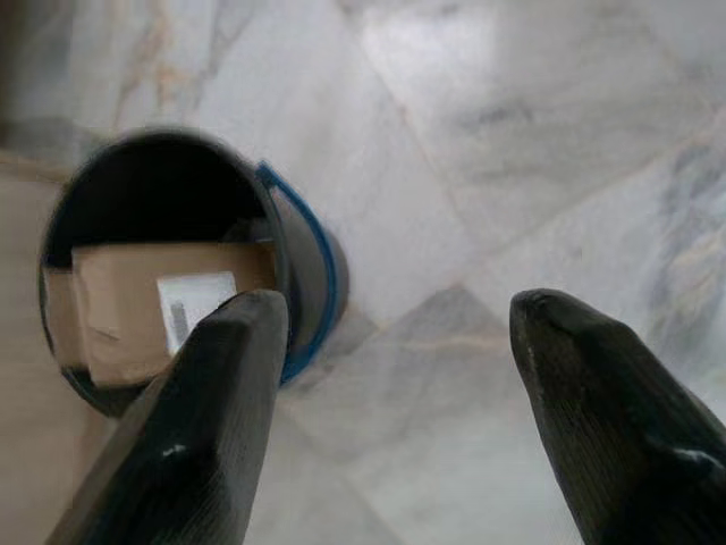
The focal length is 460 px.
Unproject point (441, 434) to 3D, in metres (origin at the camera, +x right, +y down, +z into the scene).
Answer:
(0.103, 0.226, 0.635)

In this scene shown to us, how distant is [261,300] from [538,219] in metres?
0.592

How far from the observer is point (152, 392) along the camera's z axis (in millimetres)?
62

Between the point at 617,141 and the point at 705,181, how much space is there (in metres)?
0.111

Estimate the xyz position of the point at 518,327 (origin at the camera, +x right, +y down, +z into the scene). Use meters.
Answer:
(0.032, 0.012, 0.099)

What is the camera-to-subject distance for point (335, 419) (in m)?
0.683

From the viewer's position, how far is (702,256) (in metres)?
0.561

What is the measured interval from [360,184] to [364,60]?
19.6cm

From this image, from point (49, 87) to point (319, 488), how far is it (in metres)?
0.922

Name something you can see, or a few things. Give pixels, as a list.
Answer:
- dark round rubbish bin (289, 243)

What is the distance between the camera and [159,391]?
61mm

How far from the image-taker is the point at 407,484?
0.645 meters

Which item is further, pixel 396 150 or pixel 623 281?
pixel 396 150

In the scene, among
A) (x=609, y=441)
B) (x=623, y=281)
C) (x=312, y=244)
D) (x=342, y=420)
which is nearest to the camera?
(x=609, y=441)

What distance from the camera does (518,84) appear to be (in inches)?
25.46

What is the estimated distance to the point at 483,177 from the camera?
64.8 centimetres

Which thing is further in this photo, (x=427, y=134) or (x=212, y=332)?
(x=427, y=134)

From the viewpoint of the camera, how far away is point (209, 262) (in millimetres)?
618
